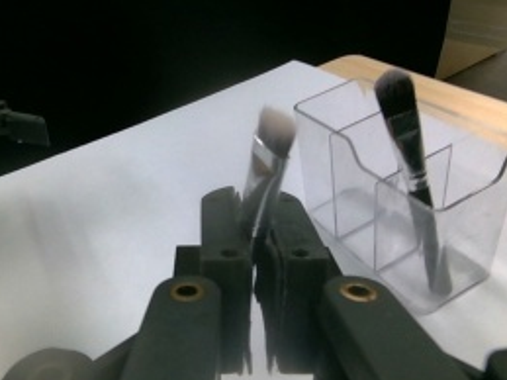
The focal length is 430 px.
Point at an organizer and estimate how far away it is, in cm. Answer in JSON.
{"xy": [363, 208], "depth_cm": 27.0}
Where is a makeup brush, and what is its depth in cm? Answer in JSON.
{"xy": [394, 85], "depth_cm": 22.9}
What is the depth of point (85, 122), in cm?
91.5
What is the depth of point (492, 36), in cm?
138.8
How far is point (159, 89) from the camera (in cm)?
95.1
